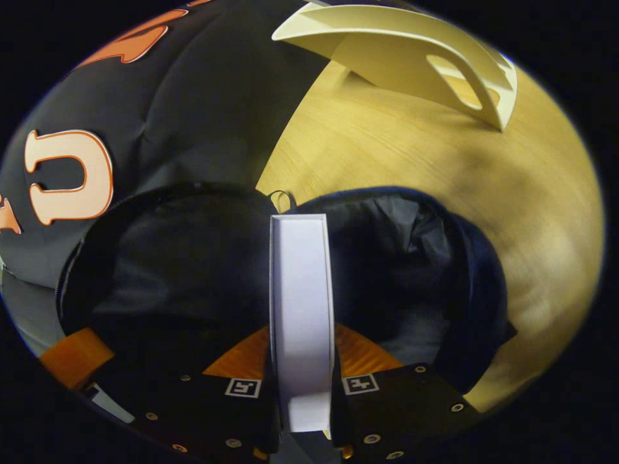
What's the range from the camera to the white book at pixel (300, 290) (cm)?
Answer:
11 centimetres
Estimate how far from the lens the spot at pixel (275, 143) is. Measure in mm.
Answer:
489 millimetres
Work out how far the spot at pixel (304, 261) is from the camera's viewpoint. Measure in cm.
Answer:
11 centimetres
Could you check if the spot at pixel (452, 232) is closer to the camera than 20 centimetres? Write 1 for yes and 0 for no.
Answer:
1
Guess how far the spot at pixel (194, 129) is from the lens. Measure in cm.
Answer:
34 centimetres
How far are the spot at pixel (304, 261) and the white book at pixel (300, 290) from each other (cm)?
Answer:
2 centimetres
